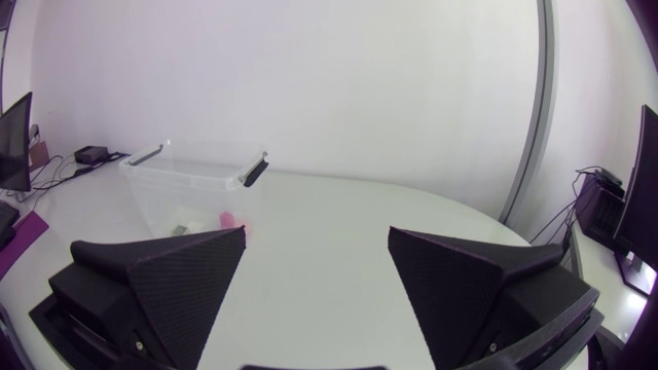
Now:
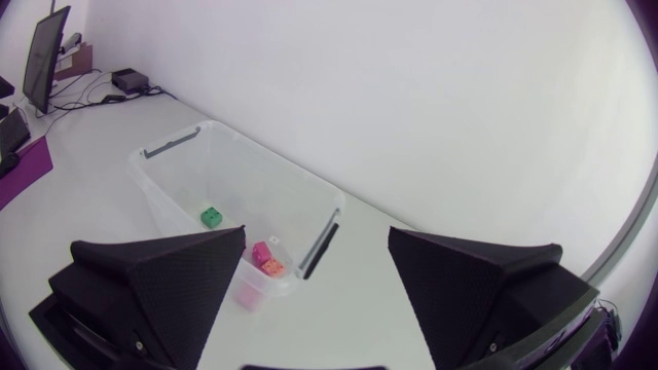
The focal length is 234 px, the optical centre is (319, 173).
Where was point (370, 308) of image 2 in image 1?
[332, 236]
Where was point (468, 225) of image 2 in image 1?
[400, 159]
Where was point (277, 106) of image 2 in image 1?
[215, 129]
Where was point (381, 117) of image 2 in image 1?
[292, 104]
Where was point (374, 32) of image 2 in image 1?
[265, 46]
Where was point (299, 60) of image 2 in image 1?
[220, 87]
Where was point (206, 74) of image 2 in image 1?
[154, 126]
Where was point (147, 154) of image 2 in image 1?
[131, 164]
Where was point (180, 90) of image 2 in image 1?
[137, 147]
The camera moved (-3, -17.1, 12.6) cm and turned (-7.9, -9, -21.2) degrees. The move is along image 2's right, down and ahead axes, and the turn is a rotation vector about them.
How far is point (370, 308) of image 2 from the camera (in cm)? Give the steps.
Same point in image 1: (332, 236)
Lens distortion: too large to triangulate
Depth: about 38.2 cm
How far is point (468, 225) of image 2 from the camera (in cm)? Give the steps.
Same point in image 1: (400, 159)
Lens distortion: too large to triangulate
Depth: about 56.0 cm
